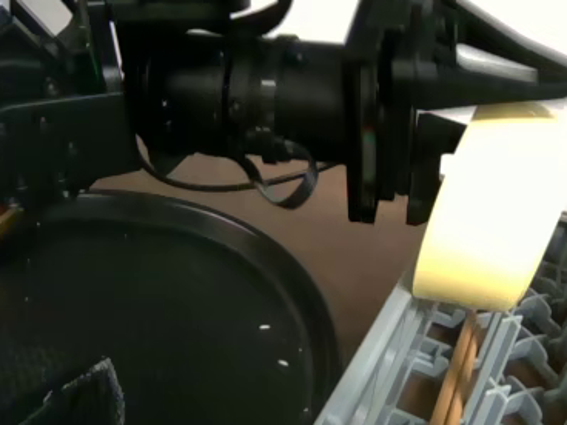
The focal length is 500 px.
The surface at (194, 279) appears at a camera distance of 39.9 cm.
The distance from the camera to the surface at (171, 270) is 40.7 cm.
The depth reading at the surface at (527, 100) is 18.0 cm.
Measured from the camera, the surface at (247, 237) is 42.8 cm away.
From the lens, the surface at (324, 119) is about 20.8 cm away.
